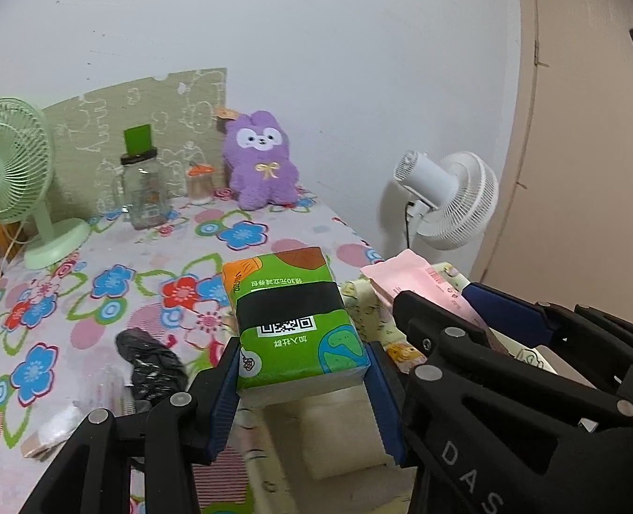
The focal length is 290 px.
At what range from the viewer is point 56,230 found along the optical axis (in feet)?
1.370

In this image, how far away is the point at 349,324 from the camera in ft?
0.382

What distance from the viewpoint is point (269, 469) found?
0.100 m

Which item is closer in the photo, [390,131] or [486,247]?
[390,131]

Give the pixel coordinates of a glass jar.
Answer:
[143, 190]

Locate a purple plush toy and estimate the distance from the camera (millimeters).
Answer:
(260, 158), 522 millimeters

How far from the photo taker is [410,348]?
0.783 ft

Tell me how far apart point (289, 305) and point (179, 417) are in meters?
0.066

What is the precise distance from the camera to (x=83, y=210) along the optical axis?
19.78 inches

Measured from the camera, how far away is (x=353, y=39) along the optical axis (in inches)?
22.11

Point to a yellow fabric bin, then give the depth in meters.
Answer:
[375,319], 0.229 meters

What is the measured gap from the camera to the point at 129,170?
1.329ft

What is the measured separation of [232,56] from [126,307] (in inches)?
20.97

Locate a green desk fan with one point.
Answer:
(3,172)

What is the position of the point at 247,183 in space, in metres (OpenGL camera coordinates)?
(-0.128, 0.139, -0.521)

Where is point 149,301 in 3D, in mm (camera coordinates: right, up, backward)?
(-209, -54, -316)

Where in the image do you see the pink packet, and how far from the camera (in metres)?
(412, 280), 0.147 metres

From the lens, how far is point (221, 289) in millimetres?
346

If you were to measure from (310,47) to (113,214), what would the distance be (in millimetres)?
590

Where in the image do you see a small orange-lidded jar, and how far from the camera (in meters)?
[198,183], 0.529 meters

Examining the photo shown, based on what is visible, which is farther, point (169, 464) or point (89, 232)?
point (89, 232)

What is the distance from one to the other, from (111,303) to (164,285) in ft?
0.261

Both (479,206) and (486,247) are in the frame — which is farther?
(486,247)
